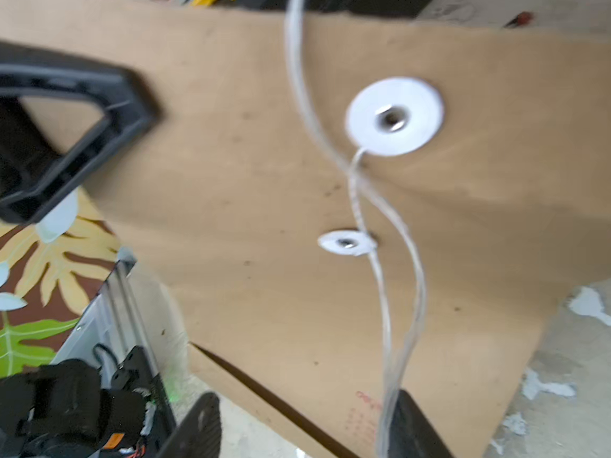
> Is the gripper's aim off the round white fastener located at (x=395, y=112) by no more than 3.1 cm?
no
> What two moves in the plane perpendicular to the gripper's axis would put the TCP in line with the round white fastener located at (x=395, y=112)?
right by 2.3 cm / up by 6.8 cm
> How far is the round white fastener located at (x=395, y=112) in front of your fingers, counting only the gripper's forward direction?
about 2.8 cm
